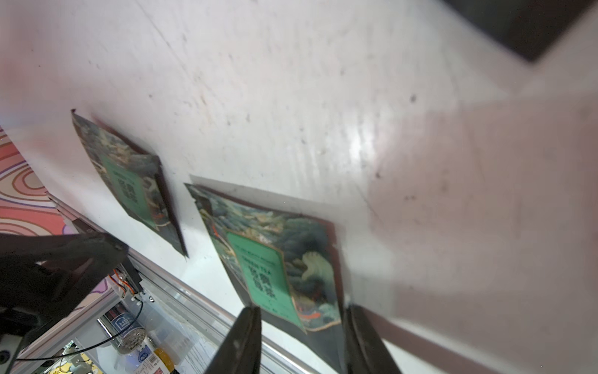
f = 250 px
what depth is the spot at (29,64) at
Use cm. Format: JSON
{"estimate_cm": 18.9}
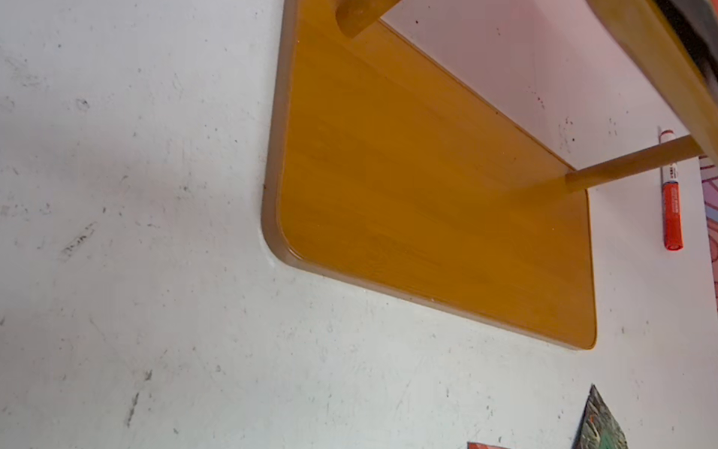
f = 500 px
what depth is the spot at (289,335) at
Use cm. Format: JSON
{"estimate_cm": 20.8}
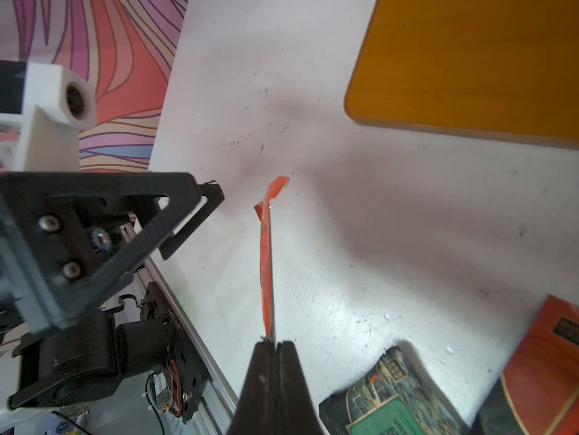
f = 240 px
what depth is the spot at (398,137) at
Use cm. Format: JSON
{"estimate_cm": 17.8}
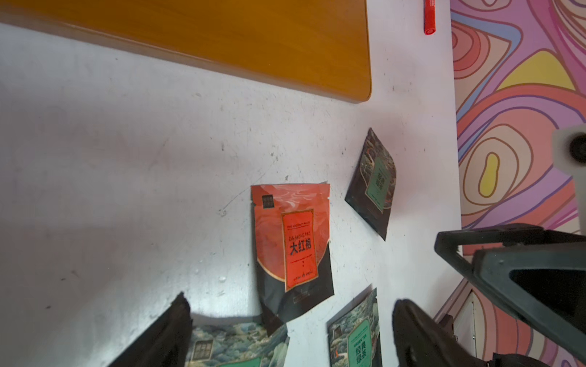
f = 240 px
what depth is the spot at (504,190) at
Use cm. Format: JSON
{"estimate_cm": 53.5}
